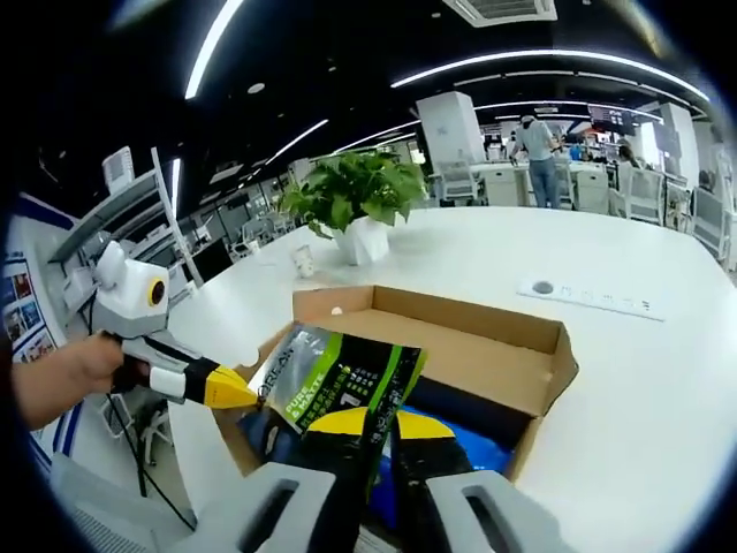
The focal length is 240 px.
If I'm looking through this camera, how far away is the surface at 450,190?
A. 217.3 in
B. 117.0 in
B. 117.0 in

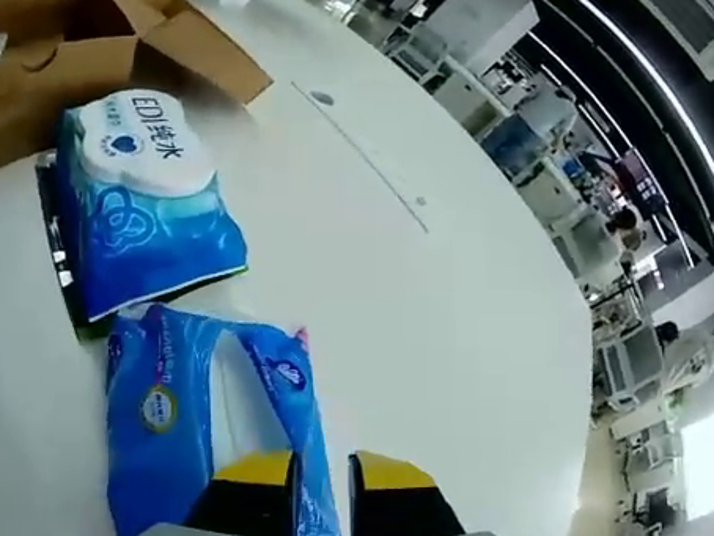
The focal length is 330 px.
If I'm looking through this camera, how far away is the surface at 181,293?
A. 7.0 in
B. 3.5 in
A. 7.0 in

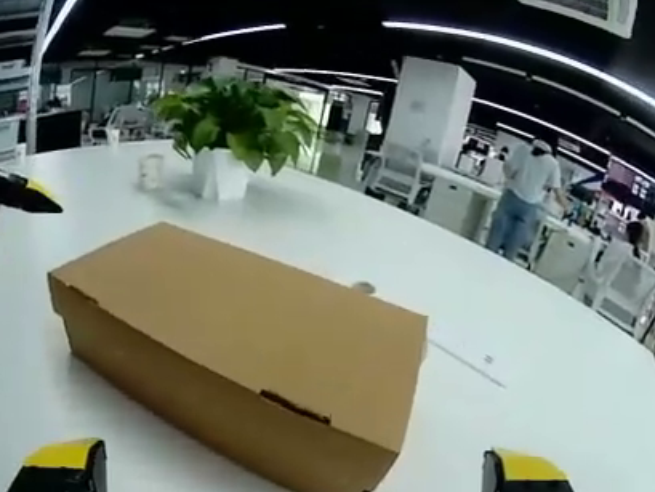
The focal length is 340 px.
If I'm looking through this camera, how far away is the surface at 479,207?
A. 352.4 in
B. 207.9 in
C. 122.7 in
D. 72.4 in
C. 122.7 in

